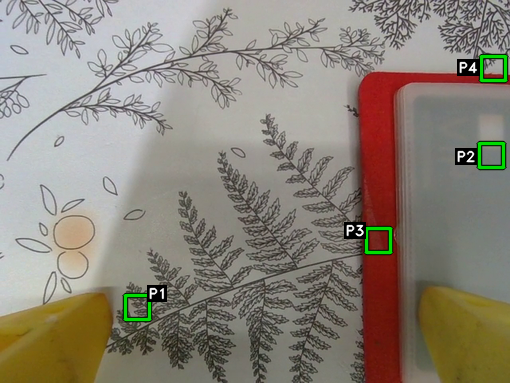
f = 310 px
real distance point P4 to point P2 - 35mm.
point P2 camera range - 101mm.
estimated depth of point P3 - 100mm.
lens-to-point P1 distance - 97mm.
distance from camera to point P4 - 111mm.
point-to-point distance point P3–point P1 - 80mm.
